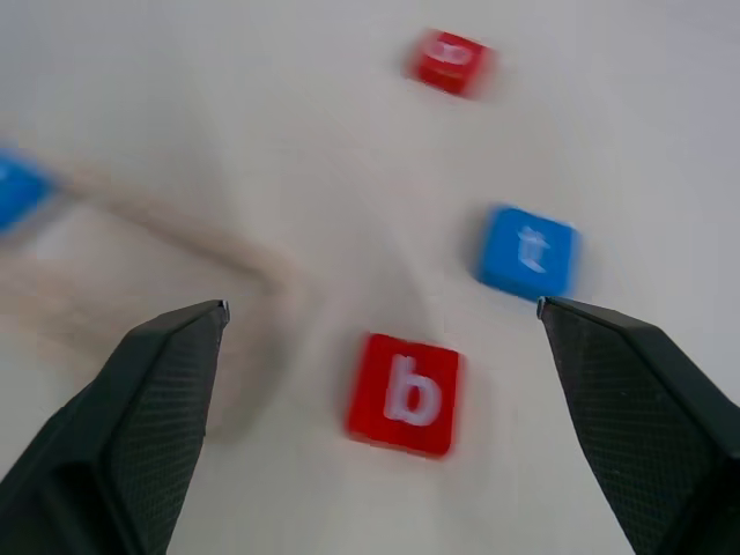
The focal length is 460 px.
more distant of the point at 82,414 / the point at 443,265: point at 443,265
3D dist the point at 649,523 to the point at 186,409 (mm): 76
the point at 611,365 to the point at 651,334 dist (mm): 8
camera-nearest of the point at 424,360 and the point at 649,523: point at 649,523
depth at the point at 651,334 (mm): 73
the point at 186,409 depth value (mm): 79
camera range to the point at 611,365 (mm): 76
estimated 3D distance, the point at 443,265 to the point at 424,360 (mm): 43
